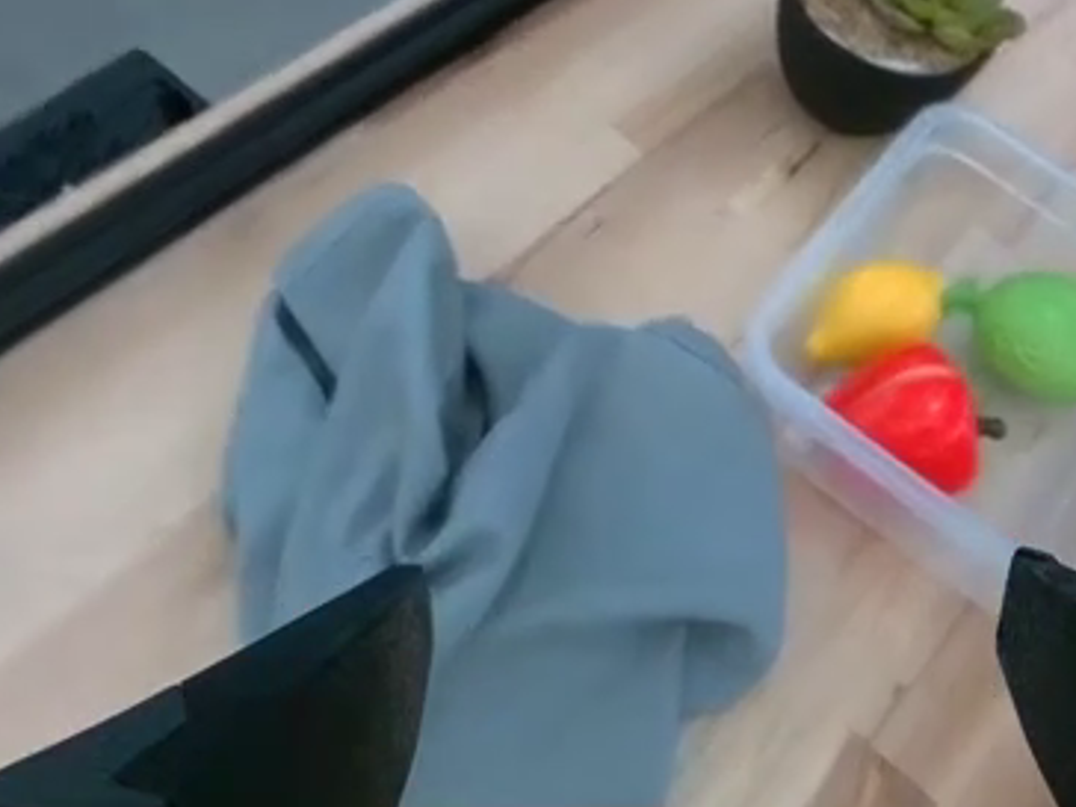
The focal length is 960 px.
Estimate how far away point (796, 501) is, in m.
0.379
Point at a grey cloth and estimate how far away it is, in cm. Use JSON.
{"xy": [524, 450], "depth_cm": 29.5}
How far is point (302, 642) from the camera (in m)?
0.084
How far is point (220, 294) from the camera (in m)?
0.373
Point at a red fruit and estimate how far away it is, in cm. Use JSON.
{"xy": [903, 397], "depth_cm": 34.5}
